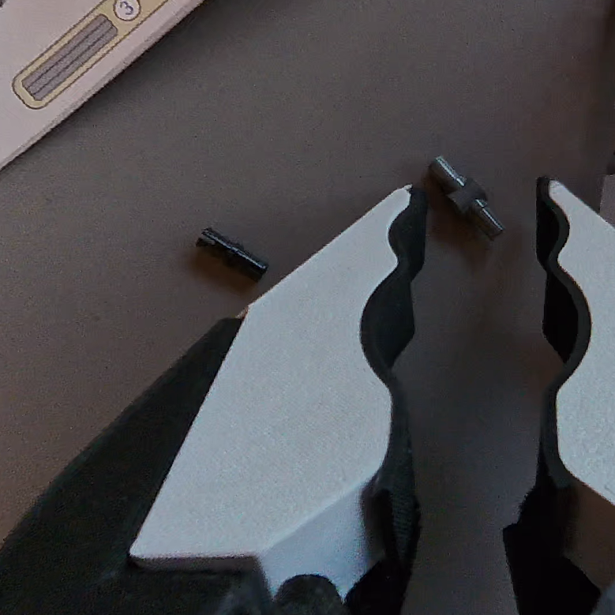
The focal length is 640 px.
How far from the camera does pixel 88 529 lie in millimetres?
78

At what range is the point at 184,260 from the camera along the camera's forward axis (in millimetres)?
160

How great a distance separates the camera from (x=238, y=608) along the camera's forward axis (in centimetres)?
6.9

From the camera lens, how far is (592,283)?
3.63 inches

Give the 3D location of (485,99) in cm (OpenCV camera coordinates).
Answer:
(4.5, -5.3, 15.2)

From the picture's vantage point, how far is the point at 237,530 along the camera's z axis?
0.073 metres

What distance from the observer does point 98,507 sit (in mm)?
80

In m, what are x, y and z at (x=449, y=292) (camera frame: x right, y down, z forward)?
(0.035, -0.004, 0.151)

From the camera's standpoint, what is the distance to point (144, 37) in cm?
15.6

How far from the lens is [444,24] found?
154 mm

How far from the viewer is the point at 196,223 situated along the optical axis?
0.160 meters
